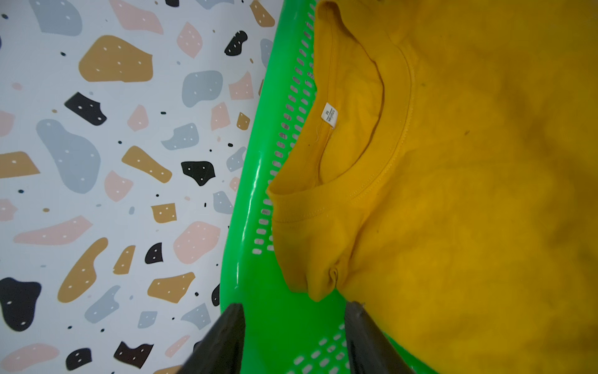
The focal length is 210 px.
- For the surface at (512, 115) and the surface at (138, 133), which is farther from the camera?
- the surface at (138, 133)
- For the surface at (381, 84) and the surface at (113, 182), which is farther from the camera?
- the surface at (113, 182)
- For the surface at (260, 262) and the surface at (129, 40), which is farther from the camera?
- the surface at (129, 40)
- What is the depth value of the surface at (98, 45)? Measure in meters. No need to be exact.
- 0.20 meters
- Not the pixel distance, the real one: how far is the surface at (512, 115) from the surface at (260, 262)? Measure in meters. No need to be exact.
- 0.18 meters
